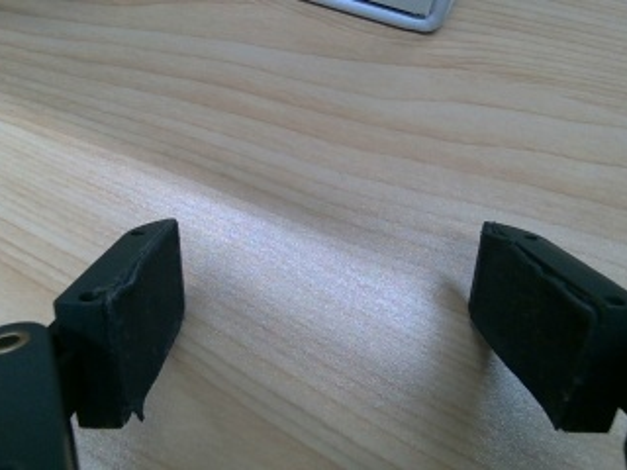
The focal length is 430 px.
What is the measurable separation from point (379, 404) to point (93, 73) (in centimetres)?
13.5

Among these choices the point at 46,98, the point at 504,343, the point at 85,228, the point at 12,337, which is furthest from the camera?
the point at 46,98

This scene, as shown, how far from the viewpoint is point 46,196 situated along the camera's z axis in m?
0.116

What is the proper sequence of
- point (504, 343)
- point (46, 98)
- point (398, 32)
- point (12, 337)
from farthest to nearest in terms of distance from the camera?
point (398, 32)
point (46, 98)
point (504, 343)
point (12, 337)

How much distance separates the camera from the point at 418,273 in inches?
4.36

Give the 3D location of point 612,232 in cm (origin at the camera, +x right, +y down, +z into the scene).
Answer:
(8.1, -0.1, 11.9)

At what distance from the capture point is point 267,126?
13.1 cm

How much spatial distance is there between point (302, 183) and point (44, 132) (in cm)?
8.2

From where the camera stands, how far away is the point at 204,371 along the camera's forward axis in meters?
0.096

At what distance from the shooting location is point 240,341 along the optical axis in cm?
10.0

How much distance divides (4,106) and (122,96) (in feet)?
0.123

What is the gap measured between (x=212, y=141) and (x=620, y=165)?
0.401 feet

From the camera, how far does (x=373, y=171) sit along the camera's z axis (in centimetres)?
12.5

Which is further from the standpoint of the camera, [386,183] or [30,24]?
[30,24]

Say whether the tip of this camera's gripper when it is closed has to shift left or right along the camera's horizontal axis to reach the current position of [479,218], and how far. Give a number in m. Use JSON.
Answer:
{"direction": "right", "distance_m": 0.042}

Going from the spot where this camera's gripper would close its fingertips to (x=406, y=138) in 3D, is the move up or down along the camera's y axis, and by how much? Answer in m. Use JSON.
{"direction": "up", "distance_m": 0.036}

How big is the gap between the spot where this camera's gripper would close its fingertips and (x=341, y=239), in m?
0.007

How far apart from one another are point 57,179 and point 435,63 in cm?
12.7

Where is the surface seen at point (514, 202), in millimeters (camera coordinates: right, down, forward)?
(56, -9, 122)

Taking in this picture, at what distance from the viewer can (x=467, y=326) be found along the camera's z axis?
0.344 feet

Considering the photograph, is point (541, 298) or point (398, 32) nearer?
point (541, 298)

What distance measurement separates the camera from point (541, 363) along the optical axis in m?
0.073

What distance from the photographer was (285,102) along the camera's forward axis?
13.6cm

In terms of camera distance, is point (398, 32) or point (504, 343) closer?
point (504, 343)

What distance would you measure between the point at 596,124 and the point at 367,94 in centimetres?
7.3

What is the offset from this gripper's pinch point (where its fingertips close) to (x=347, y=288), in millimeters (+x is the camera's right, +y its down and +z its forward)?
(5, 7, -5)

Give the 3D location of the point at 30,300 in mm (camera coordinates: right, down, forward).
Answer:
(-71, 16, 102)
